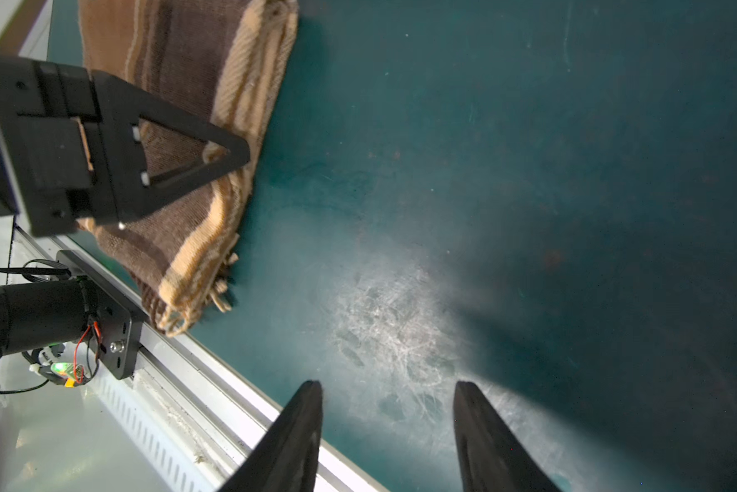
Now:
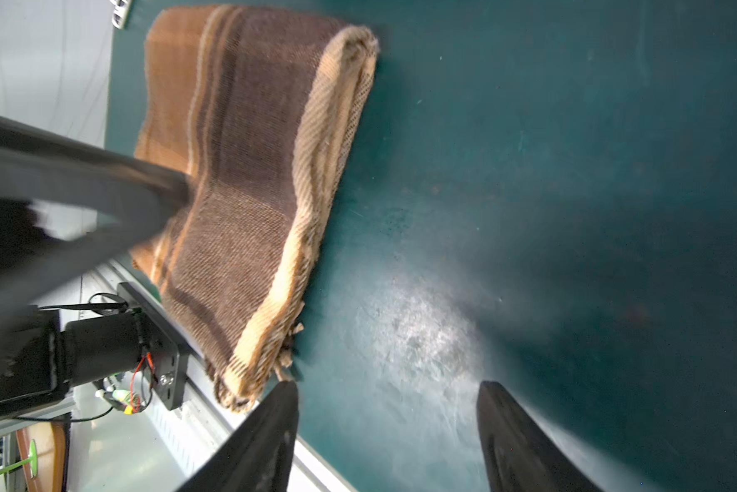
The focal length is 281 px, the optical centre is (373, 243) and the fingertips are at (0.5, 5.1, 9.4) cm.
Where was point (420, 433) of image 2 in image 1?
[375, 373]
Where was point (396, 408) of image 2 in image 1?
[354, 353]
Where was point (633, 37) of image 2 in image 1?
[560, 32]
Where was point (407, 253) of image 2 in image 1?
[370, 212]
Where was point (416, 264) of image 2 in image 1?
[378, 223]
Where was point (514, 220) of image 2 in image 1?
[462, 183]
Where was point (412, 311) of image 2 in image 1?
[372, 265]
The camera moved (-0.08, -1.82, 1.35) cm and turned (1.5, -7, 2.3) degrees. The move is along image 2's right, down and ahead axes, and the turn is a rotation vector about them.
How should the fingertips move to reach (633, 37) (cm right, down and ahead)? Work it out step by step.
Match in image 1: (560, 32)
Lens distortion: small
Without the rotation = (560, 32) rotated by (-1.5, 7, -2.3) degrees = (600, 16)
Shift in x = 600 - 633 = -33 px
Pixels from centre = 600 - 373 = 227 px
Depth = (focal length · move right - pixels from centre · move ahead) / shift = (281 · (-0.08) - 227 · 1.35) / (-33) = (-22.48 - 306.45) / (-33) = -328.93 / (-33) = 10.0 cm
Right of the camera ≈ 9.3 cm
Down from the camera ≈ -6.8 cm
Offset = (right, down, depth) - fingertips = (9.3, -6.8, 10.0) - (0.5, 5.1, 9.4) = (8.8, -11.9, 0.6) cm
Would closing now pinch that exact spot? no
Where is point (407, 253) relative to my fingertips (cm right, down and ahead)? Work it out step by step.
Match in image 1: (370, 212)
Lens distortion: small, but non-square pixels can throw off triangulation
Depth ≈ 15.5 cm
Right of the camera = (x - centre x) · depth / focal length = (407 - 373) · 15.5 / 281 = 1.9 cm
Down from the camera = (y - centre y) · depth / focal length = (253 - 243) · 15.5 / 281 = 0.6 cm
Offset = (right, down, depth) - fingertips = (1.9, 0.6, 15.5) - (0.5, 5.1, 9.4) = (1.4, -4.5, 6.1) cm
Would closing now pinch that exact spot? no
